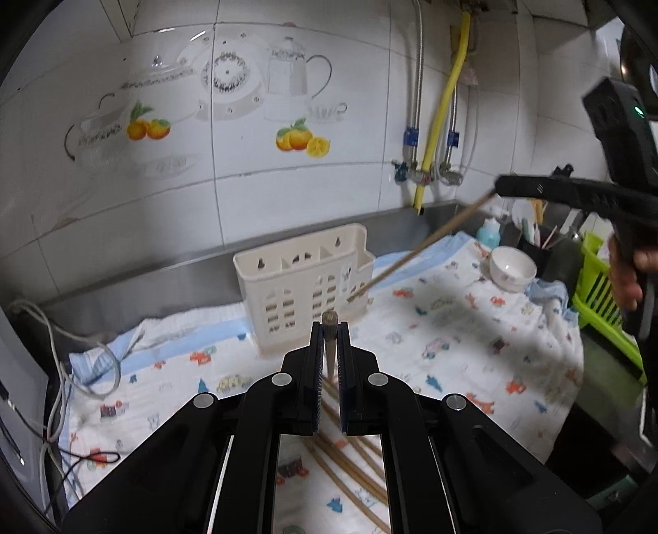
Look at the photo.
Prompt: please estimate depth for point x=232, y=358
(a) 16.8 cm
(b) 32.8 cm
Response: b

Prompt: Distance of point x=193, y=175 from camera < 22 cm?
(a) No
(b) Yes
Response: a

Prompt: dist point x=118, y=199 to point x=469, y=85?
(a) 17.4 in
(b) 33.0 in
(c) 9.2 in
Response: b

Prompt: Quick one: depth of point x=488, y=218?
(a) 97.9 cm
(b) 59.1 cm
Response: b

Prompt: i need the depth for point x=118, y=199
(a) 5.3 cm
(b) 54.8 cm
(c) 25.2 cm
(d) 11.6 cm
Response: c

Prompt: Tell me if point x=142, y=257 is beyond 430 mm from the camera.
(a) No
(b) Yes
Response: a

